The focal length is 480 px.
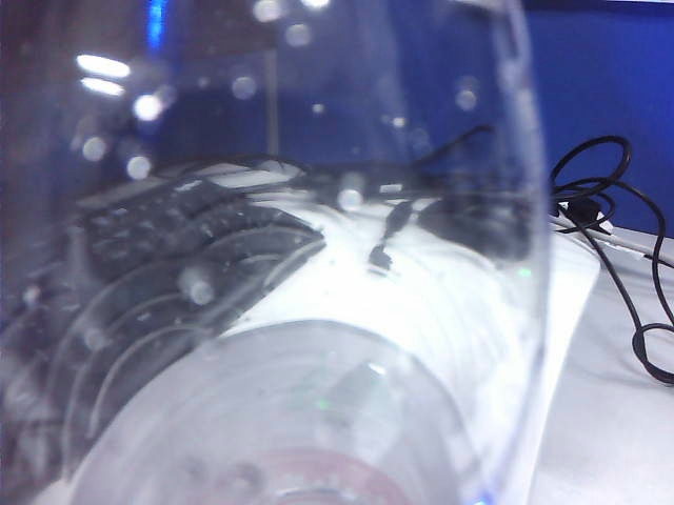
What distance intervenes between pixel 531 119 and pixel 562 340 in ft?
1.091

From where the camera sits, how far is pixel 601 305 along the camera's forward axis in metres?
0.451

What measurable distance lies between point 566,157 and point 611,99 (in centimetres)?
8.3

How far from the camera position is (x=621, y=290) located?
392 mm

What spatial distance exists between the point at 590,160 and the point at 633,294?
16.2 cm

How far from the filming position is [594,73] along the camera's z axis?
503 mm

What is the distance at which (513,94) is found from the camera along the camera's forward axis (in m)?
0.542

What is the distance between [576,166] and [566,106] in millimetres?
68

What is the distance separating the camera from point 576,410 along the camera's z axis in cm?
34.4

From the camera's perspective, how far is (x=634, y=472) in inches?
11.95

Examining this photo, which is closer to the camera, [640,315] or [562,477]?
[562,477]

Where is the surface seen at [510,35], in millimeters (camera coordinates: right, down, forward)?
(177, -236, 519)

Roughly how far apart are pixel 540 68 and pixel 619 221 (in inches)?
7.65

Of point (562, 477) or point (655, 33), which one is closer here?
point (562, 477)

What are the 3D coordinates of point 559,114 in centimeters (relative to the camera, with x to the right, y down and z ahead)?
(23.7, -15.5, 53.3)

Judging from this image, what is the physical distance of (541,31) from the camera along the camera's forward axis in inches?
19.94

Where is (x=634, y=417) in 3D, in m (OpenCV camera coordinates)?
(0.206, 0.117, 0.343)

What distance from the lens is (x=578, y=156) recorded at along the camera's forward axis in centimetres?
53.8

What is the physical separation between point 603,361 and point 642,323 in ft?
0.230

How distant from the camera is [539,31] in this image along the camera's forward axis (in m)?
0.507
